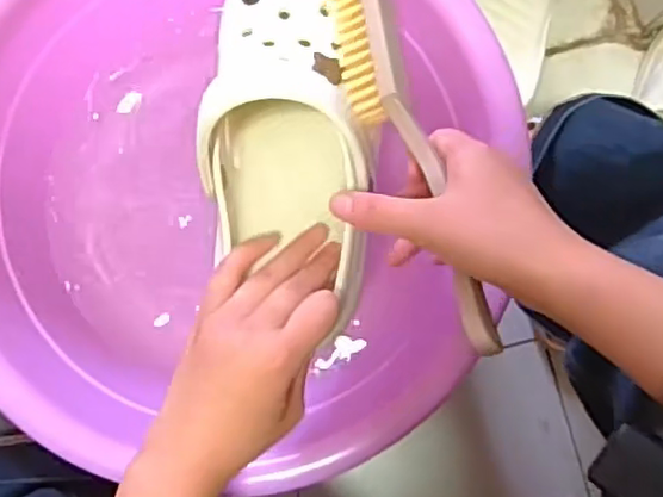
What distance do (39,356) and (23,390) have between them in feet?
0.099

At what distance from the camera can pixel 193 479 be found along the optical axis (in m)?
0.375

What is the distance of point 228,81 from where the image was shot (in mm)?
416

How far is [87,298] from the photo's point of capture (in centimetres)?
62.9

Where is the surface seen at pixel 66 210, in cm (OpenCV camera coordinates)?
(-22.1, -3.2, 62.2)

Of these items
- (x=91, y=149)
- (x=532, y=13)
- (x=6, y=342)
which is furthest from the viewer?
(x=532, y=13)

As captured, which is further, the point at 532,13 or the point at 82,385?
the point at 532,13

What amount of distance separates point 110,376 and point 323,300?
0.309 meters

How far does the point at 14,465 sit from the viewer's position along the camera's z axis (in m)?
0.517

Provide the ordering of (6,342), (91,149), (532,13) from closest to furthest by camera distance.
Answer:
(6,342), (91,149), (532,13)

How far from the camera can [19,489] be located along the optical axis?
0.492 metres

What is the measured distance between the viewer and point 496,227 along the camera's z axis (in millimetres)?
350

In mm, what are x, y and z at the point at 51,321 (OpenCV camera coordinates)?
(-227, 59, 611)

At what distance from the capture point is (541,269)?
0.338 m

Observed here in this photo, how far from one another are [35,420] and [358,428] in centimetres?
21.7

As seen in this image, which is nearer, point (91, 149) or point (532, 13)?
point (91, 149)

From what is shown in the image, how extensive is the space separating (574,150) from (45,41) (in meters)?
0.420

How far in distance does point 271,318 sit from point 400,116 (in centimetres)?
13.4

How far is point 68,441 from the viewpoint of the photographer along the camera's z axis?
51.3cm

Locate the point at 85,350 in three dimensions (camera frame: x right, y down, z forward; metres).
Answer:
(-0.204, 0.085, 0.626)

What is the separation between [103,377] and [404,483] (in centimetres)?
37.1

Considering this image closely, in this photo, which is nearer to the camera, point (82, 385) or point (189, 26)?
point (82, 385)

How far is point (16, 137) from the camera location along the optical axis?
57.6 centimetres
